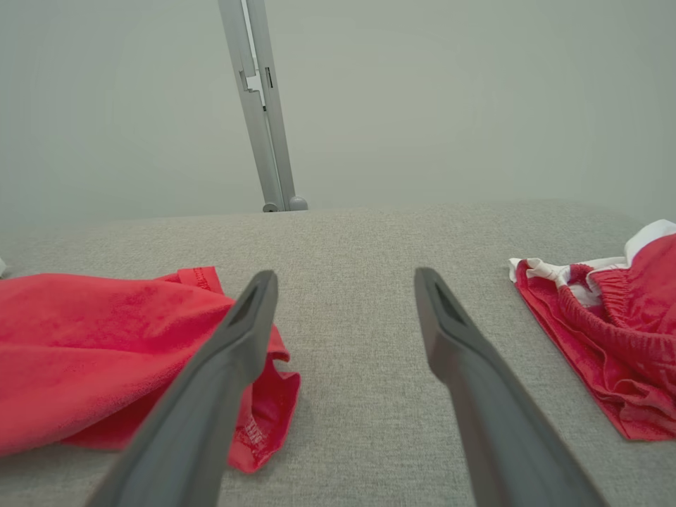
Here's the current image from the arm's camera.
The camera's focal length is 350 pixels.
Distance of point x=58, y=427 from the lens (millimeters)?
Approximately 172 millimeters
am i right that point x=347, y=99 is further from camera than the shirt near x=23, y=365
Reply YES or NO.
YES
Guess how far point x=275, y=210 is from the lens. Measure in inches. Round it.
Approximately 31 inches
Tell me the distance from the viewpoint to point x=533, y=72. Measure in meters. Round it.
Approximately 0.61 meters
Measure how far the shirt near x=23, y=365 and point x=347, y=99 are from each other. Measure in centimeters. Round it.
Approximately 61 centimeters
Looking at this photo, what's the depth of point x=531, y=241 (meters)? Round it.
Approximately 0.34 meters
